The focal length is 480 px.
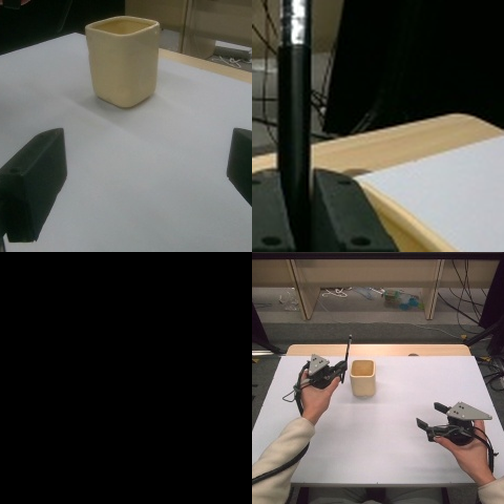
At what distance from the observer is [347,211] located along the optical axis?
8.7cm

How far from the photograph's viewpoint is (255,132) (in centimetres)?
187.0

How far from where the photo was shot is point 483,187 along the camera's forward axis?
0.47m

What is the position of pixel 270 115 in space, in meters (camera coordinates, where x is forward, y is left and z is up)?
(2.012, 0.455, 0.050)

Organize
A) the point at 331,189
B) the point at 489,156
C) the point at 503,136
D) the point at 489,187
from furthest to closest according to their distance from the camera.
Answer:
the point at 503,136 → the point at 489,156 → the point at 489,187 → the point at 331,189

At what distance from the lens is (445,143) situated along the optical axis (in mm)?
587

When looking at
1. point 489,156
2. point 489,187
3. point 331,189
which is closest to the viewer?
point 331,189

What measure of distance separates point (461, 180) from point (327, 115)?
109.7 centimetres

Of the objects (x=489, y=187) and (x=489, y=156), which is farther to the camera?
(x=489, y=156)

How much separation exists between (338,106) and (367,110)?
0.301 ft

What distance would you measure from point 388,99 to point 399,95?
3.8 cm

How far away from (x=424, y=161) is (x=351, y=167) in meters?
0.07

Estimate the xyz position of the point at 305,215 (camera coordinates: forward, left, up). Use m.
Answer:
(0.100, 0.015, -0.019)

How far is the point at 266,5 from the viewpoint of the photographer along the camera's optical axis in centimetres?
157.1

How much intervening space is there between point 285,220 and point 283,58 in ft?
0.11

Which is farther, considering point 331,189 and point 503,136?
point 503,136

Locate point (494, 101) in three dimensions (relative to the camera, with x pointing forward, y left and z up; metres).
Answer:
(1.302, -0.276, 0.055)

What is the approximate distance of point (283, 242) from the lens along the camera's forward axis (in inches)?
2.98

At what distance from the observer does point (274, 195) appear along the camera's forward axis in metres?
0.09

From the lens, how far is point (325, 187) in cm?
9.6

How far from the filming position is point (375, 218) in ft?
0.29

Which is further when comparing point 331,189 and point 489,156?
point 489,156

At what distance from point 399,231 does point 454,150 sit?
1.092 ft
